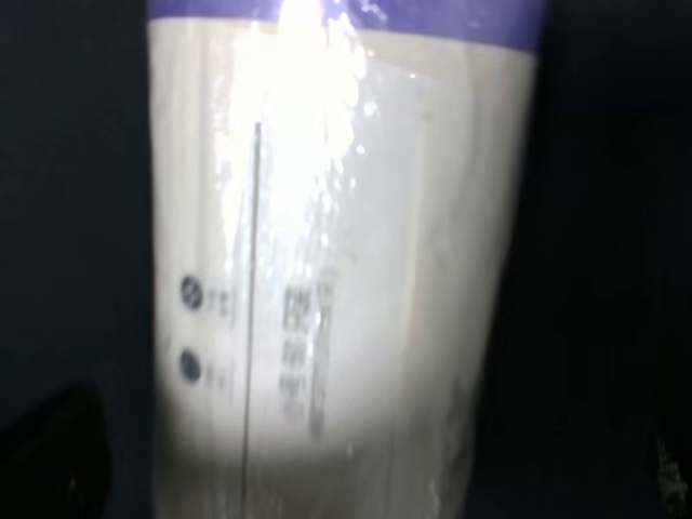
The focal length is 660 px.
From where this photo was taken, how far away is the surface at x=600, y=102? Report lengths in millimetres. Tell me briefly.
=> 151 mm or so.
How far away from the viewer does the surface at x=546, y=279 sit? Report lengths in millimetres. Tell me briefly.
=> It's about 162 mm away.
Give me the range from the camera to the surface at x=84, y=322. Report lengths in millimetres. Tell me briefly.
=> Maybe 154 mm.
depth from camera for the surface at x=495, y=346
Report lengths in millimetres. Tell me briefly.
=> Somewhere near 166 mm.
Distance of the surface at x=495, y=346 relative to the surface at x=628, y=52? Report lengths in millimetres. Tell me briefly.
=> About 75 mm.
